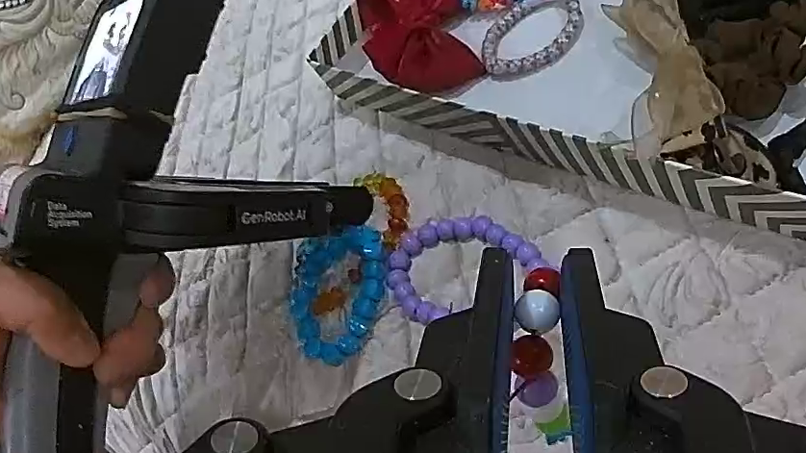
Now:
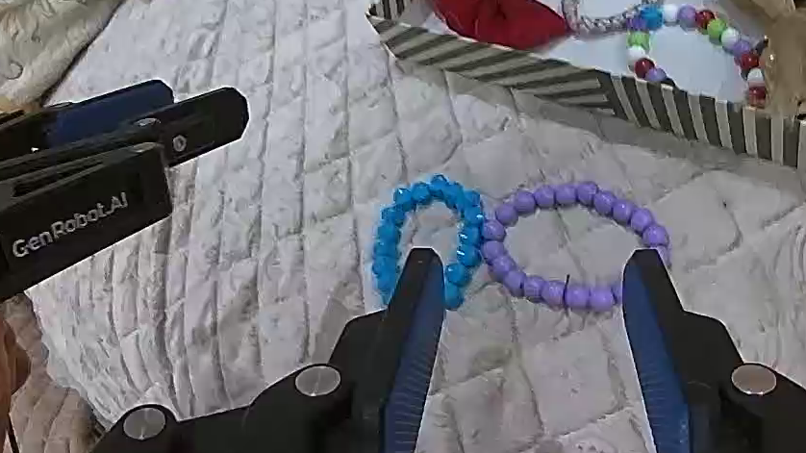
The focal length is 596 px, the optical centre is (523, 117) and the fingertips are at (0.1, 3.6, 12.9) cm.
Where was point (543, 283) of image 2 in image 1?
[433, 308]
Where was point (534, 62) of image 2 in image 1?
[436, 107]
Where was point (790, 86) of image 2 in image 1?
[661, 124]
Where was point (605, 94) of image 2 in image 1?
[500, 134]
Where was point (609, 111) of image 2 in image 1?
[510, 149]
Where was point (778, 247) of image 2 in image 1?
[652, 283]
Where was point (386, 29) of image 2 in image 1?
[324, 72]
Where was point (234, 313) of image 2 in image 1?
[188, 327]
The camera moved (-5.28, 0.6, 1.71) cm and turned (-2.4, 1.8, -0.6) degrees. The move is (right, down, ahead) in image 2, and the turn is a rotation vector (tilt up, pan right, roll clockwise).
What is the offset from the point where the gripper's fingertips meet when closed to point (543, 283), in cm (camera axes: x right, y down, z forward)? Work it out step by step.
Match in image 1: (433, 308)
Lens distortion: small
Corrected for the turn = (433, 308) rotated by (2.4, -1.8, 0.6) degrees = (413, 281)
Shift in x = 413 - 543 = -130 px
Pixels from centre = 413 - 523 = -110 px
Depth = (focal length · move right - pixels from centre · move ahead) / shift = (596 · (-5.28) - (-110) · 1.71) / (-130) = (-3146.88 - (-188.1)) / (-130) = -2958.78 / (-130) = 22.8 cm
Right of the camera ≈ 0.8 cm
Down from the camera ≈ 6.5 cm
From the fingertips = (right, down, depth) - fingertips = (0.8, 6.5, 22.8) - (0.1, 3.6, 12.9) = (0.7, 2.9, 9.9) cm
Would closing now pinch that exact spot? no
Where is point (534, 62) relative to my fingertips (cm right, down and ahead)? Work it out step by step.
Match in image 1: (436, 107)
Lens distortion: small
Corrected for the turn = (436, 107) rotated by (2.4, -1.8, 0.6) degrees = (417, 81)
Shift in x = 417 - 534 = -117 px
Pixels from centre = 417 - 523 = -106 px
Depth = (focal length · move right - pixels from centre · move ahead) / shift = (596 · (-5.28) - (-106) · 1.71) / (-117) = (-3146.88 - (-181.26)) / (-117) = -2965.62 / (-117) = 25.3 cm
Right of the camera = (x - centre x) · depth / focal length = (534 - 523) · 25.3 / 596 = 0.5 cm
Down from the camera = (y - centre y) · depth / focal length = (62 - 117) · 25.3 / 596 = -2.3 cm
From the fingertips = (right, down, depth) - fingertips = (0.5, -2.3, 25.3) - (0.1, 3.6, 12.9) = (0.4, -5.9, 12.4) cm
Would closing now pinch that exact spot? no
